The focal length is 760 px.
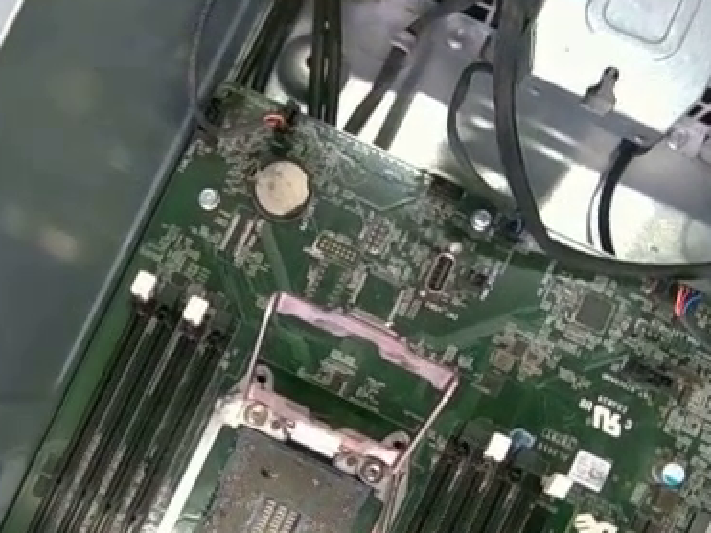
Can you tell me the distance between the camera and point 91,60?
0.18 metres

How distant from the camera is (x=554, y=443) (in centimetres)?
27.6

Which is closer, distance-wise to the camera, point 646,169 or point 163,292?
point 163,292

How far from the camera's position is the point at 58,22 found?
0.518 feet

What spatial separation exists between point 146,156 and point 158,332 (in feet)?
0.20

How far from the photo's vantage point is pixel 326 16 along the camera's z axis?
30.5 cm

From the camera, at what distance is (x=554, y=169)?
1.004 feet

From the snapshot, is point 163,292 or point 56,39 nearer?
point 56,39

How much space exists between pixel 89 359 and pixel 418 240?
130 mm

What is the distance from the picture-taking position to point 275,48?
31.1cm

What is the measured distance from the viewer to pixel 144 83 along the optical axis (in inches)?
9.01

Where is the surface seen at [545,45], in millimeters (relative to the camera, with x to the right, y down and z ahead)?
(50, -58, 212)

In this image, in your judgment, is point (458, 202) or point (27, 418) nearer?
point (27, 418)

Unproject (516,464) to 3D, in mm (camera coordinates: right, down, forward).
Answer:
(55, 67, 257)

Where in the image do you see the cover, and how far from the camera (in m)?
(357, 321), 0.279 m

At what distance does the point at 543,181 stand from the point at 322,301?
99 mm

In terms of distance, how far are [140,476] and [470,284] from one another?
14.0 centimetres

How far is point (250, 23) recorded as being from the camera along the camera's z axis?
304mm
